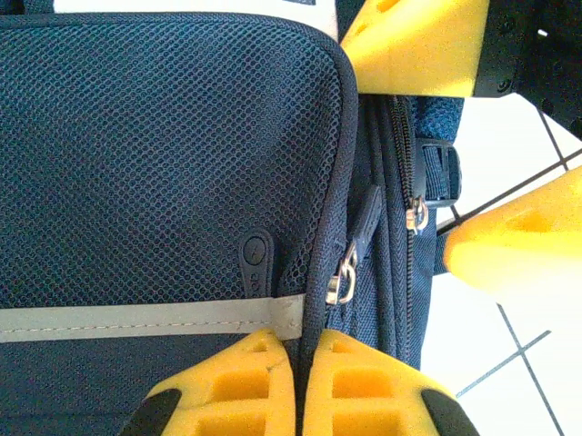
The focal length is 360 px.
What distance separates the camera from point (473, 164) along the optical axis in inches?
9.74

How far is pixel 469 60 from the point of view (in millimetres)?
135

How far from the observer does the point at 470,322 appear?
0.24 metres

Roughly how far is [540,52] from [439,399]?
0.14 meters

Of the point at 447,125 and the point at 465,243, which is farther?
the point at 447,125

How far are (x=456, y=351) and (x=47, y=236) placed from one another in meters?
0.24

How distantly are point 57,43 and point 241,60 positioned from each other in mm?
60

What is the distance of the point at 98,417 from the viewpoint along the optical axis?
108 millimetres

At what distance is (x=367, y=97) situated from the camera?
0.14 metres

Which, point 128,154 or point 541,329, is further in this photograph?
point 541,329

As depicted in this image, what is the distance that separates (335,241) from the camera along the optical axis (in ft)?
0.32

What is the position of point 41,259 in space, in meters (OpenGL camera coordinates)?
(-0.079, -0.012, -0.113)

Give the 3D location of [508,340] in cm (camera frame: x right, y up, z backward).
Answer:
(15.0, -8.2, -24.4)

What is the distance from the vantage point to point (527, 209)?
0.07m

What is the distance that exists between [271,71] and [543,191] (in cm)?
8.6

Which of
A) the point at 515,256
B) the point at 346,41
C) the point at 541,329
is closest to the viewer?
the point at 515,256

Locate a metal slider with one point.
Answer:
(341,283)

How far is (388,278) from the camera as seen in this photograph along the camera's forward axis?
12.6 cm
